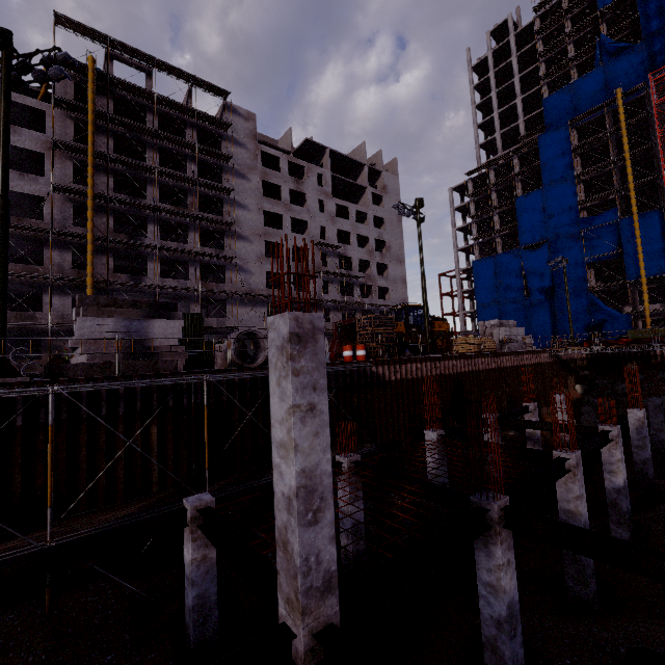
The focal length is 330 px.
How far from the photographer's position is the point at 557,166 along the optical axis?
48062 millimetres

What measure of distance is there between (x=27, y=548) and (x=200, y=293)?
2891 cm

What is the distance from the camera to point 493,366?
26.9 meters

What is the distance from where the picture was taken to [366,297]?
5522cm

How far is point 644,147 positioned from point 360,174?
3741 cm

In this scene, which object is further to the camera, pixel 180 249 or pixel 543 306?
pixel 543 306

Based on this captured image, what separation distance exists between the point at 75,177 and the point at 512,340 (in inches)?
1823

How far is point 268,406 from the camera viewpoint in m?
14.4

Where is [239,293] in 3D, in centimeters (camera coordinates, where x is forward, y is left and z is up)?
(3747, 1048, 439)

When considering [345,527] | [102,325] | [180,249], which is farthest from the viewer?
[180,249]

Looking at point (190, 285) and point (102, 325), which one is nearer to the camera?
point (102, 325)

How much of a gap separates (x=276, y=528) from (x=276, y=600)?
160 cm

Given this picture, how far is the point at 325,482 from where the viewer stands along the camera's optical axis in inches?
180

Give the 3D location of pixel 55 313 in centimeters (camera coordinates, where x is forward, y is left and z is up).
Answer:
(2883, 2401, 167)

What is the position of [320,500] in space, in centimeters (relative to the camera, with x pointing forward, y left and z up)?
(450, 16, -227)

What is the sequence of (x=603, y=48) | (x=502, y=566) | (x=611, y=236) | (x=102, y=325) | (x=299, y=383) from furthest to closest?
1. (x=603, y=48)
2. (x=611, y=236)
3. (x=102, y=325)
4. (x=502, y=566)
5. (x=299, y=383)

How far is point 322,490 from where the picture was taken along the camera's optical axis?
454 centimetres

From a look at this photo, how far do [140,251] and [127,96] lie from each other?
15013mm

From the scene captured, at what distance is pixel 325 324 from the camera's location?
4681cm

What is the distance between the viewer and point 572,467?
34.0 feet

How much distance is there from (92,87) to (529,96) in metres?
64.7

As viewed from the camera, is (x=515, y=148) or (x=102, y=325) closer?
(x=102, y=325)

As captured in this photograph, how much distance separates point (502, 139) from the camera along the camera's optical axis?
2459 inches
